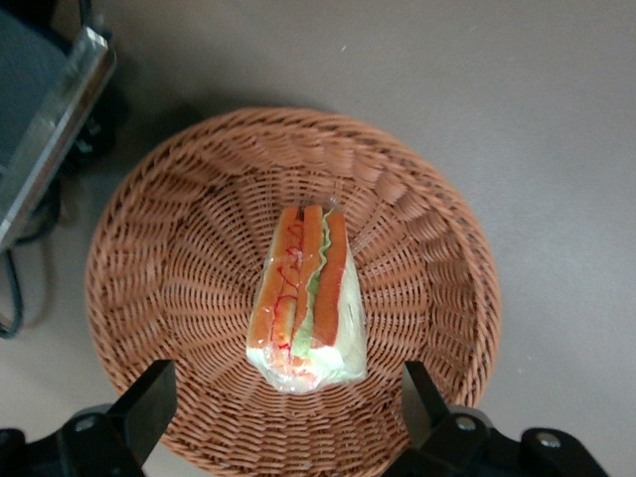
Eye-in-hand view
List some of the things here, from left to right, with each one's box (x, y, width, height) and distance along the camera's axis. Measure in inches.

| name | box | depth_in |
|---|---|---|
| brown wicker basket | [86, 108, 414, 368] | 12.1 |
| wrapped hot dog sandwich | [246, 206, 121, 188] | 7.4 |

